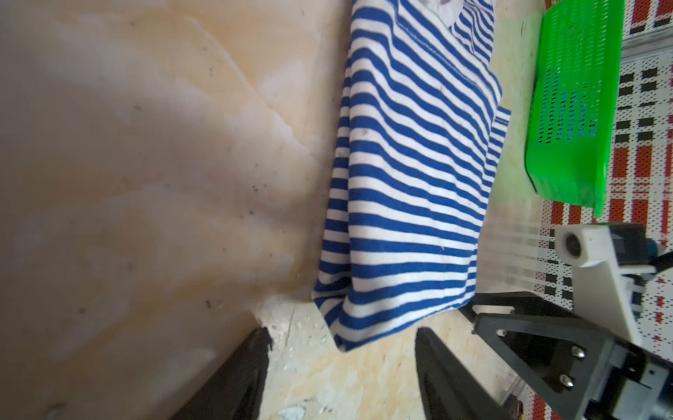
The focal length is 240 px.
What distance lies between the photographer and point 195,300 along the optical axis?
8.0 centimetres

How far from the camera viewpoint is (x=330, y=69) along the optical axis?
0.111m

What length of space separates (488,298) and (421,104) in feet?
0.663

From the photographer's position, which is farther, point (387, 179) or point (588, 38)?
point (588, 38)

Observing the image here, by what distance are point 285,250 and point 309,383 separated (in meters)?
0.066

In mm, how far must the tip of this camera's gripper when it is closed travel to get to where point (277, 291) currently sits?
32

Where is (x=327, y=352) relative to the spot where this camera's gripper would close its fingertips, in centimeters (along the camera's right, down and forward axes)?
(-0.6, 2.0, 2.9)

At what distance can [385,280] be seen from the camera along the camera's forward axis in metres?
0.108

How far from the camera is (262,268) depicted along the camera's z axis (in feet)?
0.312

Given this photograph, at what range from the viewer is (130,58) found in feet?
0.213

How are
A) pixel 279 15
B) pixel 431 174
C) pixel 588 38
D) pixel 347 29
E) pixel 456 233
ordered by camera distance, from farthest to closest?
pixel 588 38, pixel 456 233, pixel 431 174, pixel 347 29, pixel 279 15

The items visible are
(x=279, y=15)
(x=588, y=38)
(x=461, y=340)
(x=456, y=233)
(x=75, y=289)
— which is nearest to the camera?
(x=75, y=289)

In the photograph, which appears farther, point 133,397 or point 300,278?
point 300,278

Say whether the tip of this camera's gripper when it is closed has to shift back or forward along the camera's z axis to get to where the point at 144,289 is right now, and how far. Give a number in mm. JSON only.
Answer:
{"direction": "back", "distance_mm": 24}

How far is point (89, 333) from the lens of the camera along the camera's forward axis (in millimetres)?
63

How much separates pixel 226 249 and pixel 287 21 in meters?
0.087

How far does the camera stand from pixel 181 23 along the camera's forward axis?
7.2 centimetres

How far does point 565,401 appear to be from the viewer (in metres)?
0.170

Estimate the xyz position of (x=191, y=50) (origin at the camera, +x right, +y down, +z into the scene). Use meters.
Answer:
(-0.047, -0.046, 0.074)

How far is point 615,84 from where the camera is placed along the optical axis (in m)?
0.328

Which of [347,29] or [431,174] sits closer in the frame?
[347,29]

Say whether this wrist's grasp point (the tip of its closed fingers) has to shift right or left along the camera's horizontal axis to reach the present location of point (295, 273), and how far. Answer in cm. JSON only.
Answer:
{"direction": "left", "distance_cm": 1.9}

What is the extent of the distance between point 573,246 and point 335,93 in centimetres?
24.3

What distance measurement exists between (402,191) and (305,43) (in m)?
0.077

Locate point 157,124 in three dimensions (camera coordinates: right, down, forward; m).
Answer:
(-0.054, -0.023, 0.070)

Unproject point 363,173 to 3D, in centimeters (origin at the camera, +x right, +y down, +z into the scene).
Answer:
(1.0, -1.4, 10.2)

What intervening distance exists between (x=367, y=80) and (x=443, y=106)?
6.7 cm
